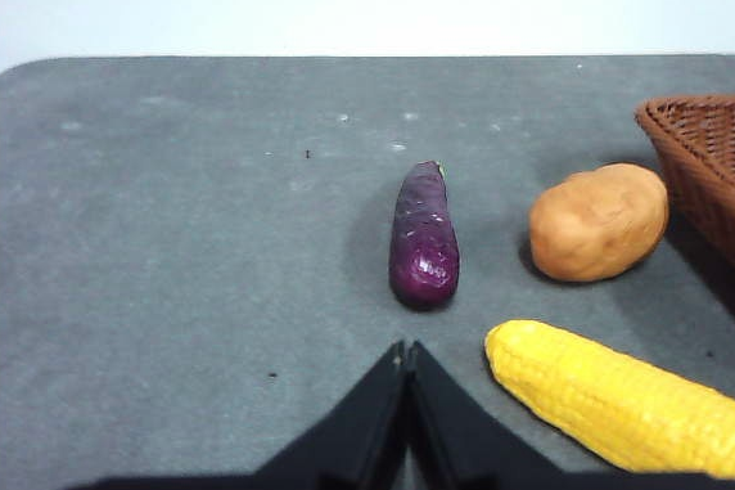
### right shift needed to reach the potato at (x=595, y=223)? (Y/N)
Y

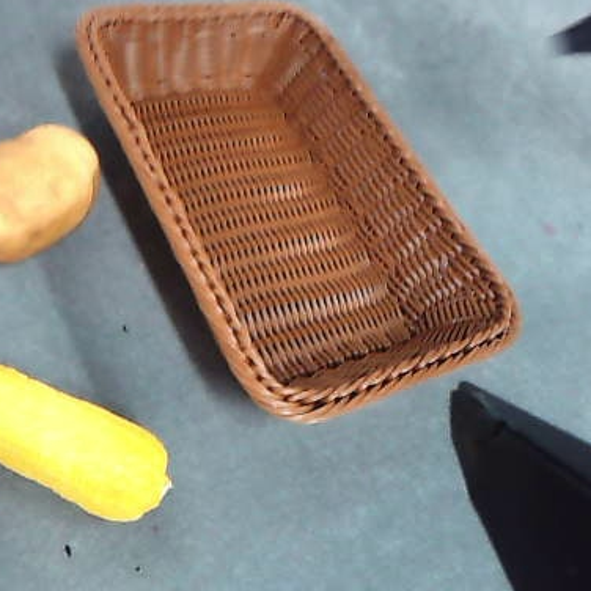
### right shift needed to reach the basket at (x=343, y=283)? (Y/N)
Y

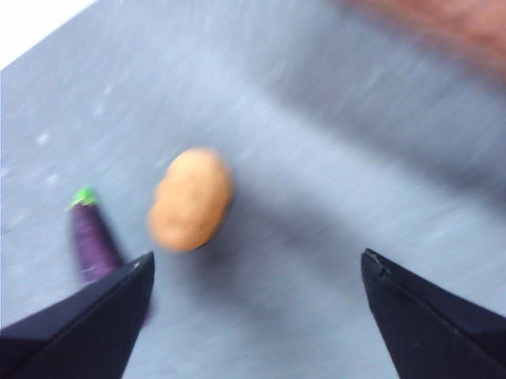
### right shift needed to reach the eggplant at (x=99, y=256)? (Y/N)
N

